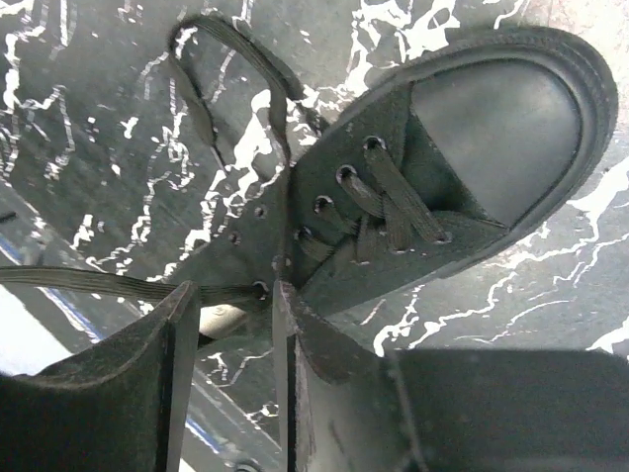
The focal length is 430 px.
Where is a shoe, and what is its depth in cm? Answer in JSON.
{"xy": [463, 149], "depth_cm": 14.7}
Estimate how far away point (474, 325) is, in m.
0.22
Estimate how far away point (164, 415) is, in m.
0.10
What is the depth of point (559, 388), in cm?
3.2
